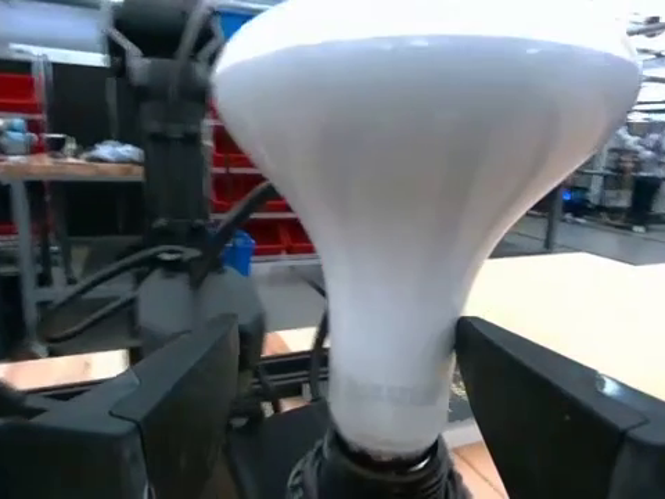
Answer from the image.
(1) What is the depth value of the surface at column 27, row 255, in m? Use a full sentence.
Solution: The range from the camera to the surface at column 27, row 255 is 1.960 m.
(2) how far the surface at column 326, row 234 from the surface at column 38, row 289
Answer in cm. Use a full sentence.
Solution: As the crow flies, the surface at column 326, row 234 to the surface at column 38, row 289 is 242.6 cm.
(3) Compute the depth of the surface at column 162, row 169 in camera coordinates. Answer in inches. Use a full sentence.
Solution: The distance between the lens and the surface at column 162, row 169 is 11.4 in.
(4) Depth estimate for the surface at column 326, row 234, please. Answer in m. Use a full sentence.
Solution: The camera sees the surface at column 326, row 234 at a depth of 0.105 m.
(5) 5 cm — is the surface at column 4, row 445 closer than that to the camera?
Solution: yes
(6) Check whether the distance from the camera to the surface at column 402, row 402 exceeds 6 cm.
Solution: yes
